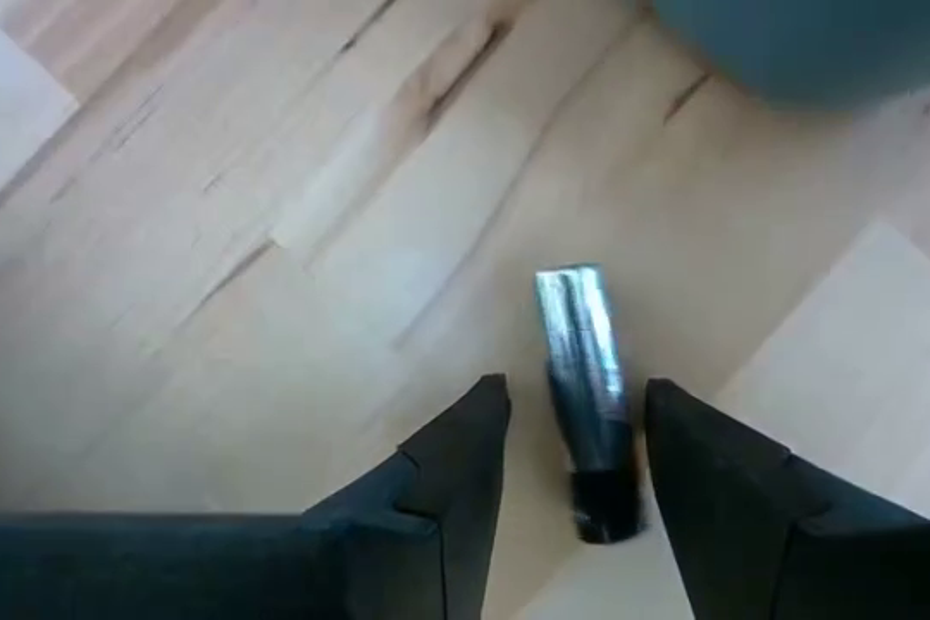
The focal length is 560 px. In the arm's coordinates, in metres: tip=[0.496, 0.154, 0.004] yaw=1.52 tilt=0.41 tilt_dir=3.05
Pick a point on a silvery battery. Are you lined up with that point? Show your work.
Silvery battery: pixel (577, 388)
Going straight down, the gripper lands at: (578, 412)
Offset right in the image ~ -0.001 m
Offset up in the image ~ 0.006 m
Image right, in the arm's axes = (cos(yaw), sin(yaw)) = (cos(1.52), sin(1.52)) = (0.051, 0.999)
Image up, in the arm's axes = (-sin(yaw), cos(yaw)) = (-0.999, 0.051)
Move = offset right * image right + offset up * image up = -0.001 * (0.051, 0.999) + 0.006 * (-0.999, 0.051) = (-0.006, -0.001) m
Goal = tip + move = (0.496, 0.154) + (-0.006, -0.001) = (0.490, 0.153) m
Distance to move = sqrt((-0.006)**2 + (-0.001)**2) = 0.006 m
Lined up (within 0.02 m)? 0.006 < 0.02, so yes
